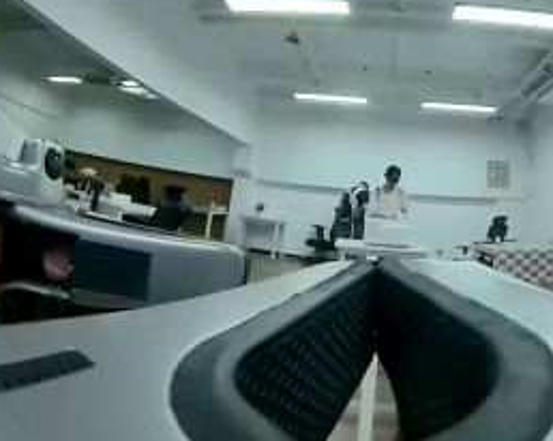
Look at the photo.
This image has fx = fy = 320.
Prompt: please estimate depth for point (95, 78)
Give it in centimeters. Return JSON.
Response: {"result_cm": 576.0}

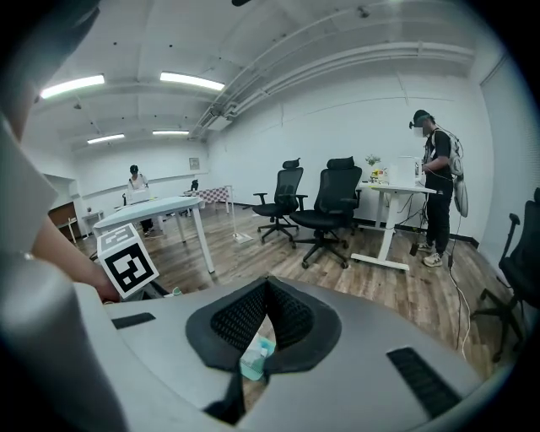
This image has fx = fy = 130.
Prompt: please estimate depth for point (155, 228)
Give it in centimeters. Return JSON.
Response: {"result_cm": 262.6}

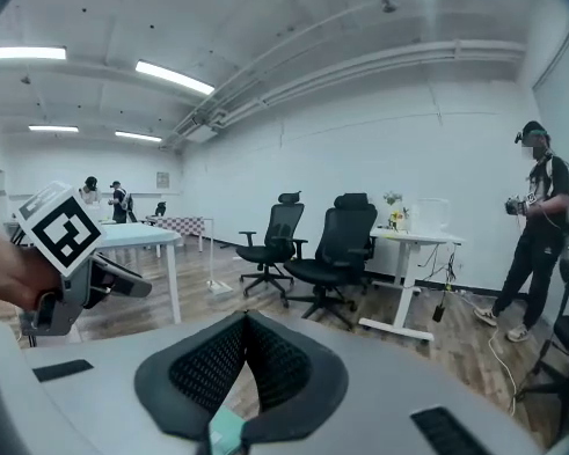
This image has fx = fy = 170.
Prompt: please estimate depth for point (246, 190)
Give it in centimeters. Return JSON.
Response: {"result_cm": 357.0}

